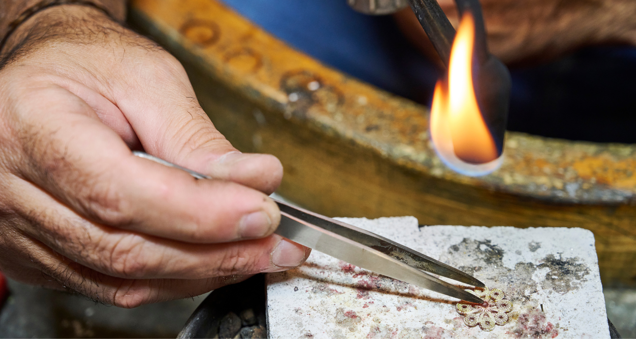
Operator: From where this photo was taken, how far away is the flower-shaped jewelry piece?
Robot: 23.8 cm
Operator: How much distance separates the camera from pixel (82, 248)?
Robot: 22.7 cm
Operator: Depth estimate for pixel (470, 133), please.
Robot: 25.0 cm
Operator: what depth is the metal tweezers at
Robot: 22.7 cm
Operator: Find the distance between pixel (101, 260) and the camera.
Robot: 22.7 cm
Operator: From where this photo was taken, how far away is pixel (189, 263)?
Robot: 22.8 cm
